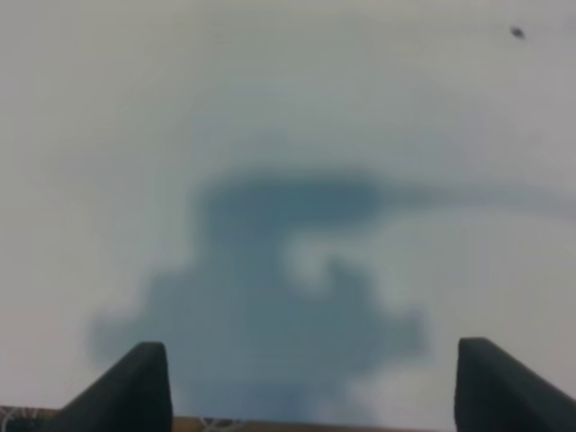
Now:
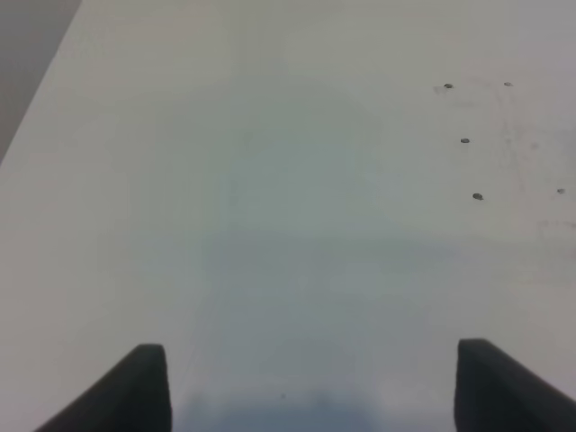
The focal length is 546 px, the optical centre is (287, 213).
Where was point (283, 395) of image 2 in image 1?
[282, 287]
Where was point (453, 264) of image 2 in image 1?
[483, 131]
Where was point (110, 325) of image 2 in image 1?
[85, 209]
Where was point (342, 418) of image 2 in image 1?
[346, 311]
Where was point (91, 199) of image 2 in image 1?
[46, 50]
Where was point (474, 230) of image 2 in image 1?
[514, 87]
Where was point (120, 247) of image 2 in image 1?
[87, 114]
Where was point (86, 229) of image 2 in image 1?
[45, 90]
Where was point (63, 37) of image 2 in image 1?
out of view
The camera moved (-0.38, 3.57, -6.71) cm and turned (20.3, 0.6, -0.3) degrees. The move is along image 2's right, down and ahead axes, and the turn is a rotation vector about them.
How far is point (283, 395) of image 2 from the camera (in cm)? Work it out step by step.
Match in image 1: (282, 287)
Lens distortion: small
With the camera's turn undone = (282, 287) rotated by (-20.3, -0.6, 0.3) degrees = (274, 504)
Shift in y = 504 - 395 = 109 px
Pixels from centre = 504 - 213 = 291 px
Depth = (focal length × move down - pixels from centre × move ahead) / shift = (546 × 3.57 - 291 × (-6.71)) / 109 = (1949.22 - (-1952.61)) / 109 = 3901.83 / 109 = 35.8 cm
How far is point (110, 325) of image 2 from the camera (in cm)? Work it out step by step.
Match in image 1: (85, 209)
Lens distortion: small
With the camera's turn undone = (85, 209) rotated by (-20.3, -0.6, 0.3) degrees = (65, 410)
Shift in y = 410 - 325 = 85 px
Pixels from centre = 410 - 213 = 197 px
Depth = (focal length × move down - pixels from centre × move ahead) / shift = (546 × 3.57 - 197 × (-6.71)) / 85 = (1949.22 - (-1321.87)) / 85 = 3271.09 / 85 = 38.5 cm
